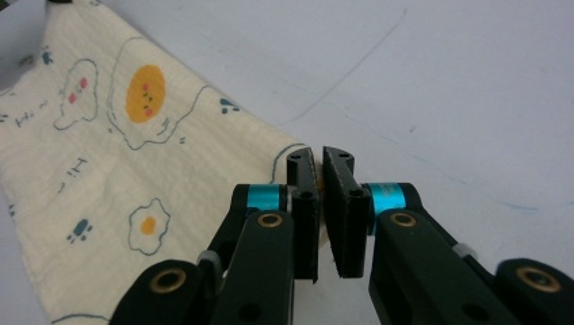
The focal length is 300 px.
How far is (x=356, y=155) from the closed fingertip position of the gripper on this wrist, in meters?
0.049

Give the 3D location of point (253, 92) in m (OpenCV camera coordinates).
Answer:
(-0.021, -0.045, 0.193)

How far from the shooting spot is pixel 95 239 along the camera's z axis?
0.543 ft

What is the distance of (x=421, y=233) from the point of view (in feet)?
0.210

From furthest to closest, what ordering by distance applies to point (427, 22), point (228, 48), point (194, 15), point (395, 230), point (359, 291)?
point (194, 15), point (228, 48), point (427, 22), point (359, 291), point (395, 230)

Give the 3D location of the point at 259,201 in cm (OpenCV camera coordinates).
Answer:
(-0.8, 1.1, 8.3)

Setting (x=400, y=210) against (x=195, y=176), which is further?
(x=195, y=176)

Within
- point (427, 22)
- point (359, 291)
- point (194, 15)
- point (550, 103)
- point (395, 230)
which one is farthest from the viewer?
point (194, 15)

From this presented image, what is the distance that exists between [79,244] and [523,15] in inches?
11.34

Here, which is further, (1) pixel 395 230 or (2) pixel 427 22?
(2) pixel 427 22

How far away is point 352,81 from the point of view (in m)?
0.177

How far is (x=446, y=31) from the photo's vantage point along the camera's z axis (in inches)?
7.04

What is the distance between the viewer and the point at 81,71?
0.239 m

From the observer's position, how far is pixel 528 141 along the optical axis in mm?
133

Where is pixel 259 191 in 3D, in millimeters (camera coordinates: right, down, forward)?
(-8, 8, 84)

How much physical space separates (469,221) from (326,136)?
78mm

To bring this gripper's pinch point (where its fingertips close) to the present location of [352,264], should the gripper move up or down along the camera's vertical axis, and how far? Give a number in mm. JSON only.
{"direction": "down", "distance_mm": 22}

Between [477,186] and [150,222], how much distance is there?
0.164 metres

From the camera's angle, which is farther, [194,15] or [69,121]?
[194,15]

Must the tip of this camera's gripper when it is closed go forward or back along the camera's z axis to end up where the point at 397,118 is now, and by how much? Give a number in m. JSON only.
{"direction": "forward", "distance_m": 0.044}

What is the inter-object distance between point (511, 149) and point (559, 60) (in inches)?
2.44

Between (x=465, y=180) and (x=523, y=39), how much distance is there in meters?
0.097

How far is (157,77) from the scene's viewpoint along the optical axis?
19.3 cm

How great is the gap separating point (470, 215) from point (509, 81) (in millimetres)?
79

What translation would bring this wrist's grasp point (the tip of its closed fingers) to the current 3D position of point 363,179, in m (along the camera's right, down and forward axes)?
(0.029, 0.002, 0.032)

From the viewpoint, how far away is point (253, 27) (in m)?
0.229

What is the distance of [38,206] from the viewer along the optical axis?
0.189 meters
